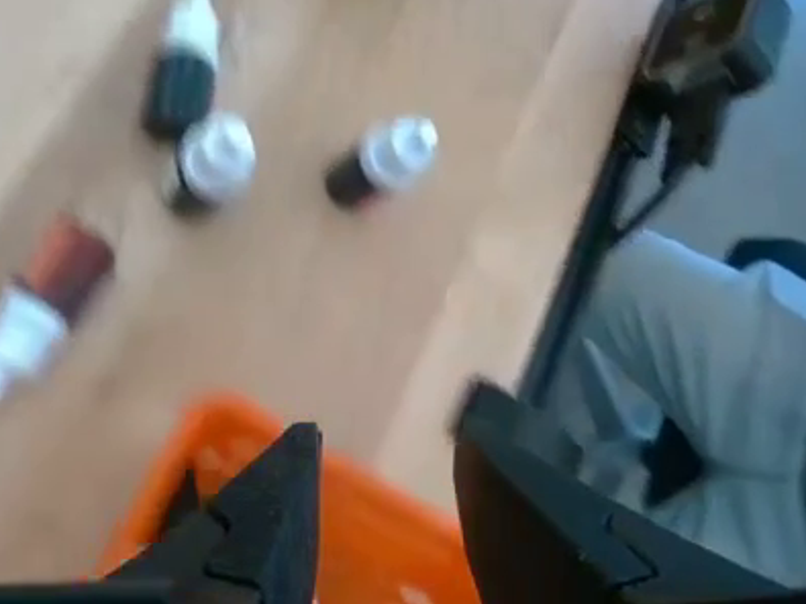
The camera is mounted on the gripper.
1. Split the photo with one vertical cut so the small dropper bottle seen at (182, 84) and the white cap seen at (27, 325) land in different parts: is the small dropper bottle seen at (182, 84) in the right or left part?
right
2. If a robot told to pick up whichever of the white cap seen at (27, 325) or the small dropper bottle seen at (182, 84) is on the left grabbed the wrong one, which did it grab?
the small dropper bottle
